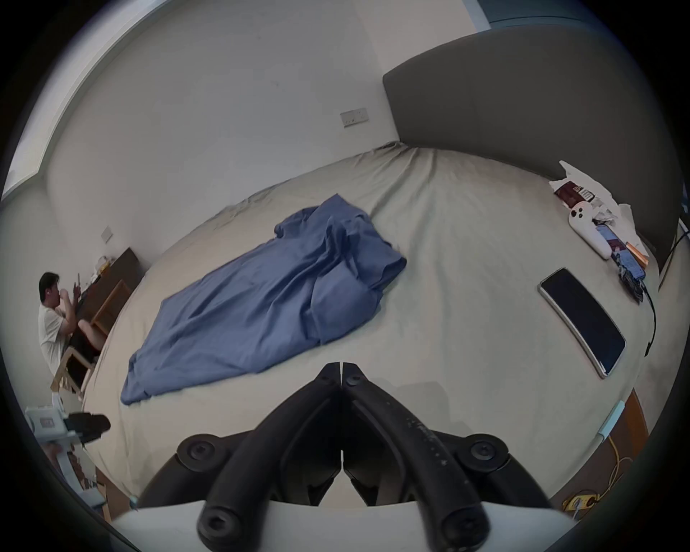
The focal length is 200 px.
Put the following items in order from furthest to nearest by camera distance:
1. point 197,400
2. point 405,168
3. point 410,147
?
point 410,147 → point 405,168 → point 197,400

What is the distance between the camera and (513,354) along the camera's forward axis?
0.154 metres

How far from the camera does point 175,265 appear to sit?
0.746 meters

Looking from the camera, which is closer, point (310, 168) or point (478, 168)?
point (478, 168)

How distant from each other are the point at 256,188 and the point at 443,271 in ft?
4.205

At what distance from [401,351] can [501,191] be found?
0.464 m

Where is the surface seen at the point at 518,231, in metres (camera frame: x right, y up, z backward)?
(0.305, 0.080, -0.269)

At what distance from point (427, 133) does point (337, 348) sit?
1108mm

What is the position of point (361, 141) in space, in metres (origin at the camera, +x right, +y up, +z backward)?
(0.105, 0.877, -1.143)

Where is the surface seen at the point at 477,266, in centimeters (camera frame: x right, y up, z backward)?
(18.8, 1.5, -25.2)

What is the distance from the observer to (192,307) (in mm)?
399

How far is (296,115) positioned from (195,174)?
0.747 meters

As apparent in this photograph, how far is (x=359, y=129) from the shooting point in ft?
3.587

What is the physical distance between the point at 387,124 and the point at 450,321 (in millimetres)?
1391

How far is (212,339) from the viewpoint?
29.8 cm

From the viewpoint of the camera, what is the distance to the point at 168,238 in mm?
1154

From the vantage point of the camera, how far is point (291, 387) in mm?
203

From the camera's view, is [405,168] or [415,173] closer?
[415,173]

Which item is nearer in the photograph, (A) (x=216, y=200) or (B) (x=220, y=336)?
(B) (x=220, y=336)

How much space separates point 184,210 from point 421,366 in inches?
63.05

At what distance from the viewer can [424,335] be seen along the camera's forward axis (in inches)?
8.18

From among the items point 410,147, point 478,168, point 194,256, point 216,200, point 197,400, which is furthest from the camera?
point 216,200

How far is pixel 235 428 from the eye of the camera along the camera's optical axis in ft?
0.569
